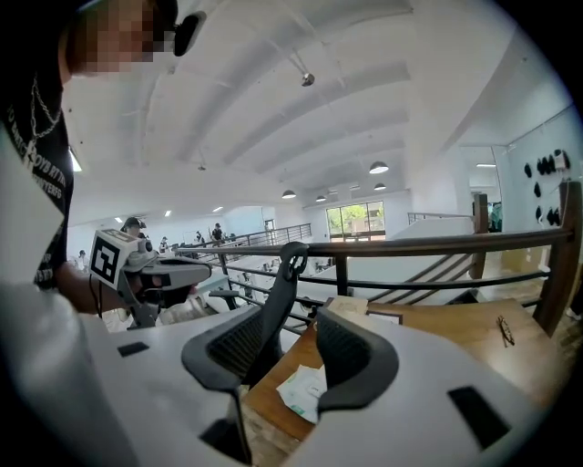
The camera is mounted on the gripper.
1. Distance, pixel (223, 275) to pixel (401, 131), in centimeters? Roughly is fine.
547
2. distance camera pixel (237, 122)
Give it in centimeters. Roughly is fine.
251
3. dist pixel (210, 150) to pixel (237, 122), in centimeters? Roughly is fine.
131
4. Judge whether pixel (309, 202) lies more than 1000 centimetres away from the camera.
No.
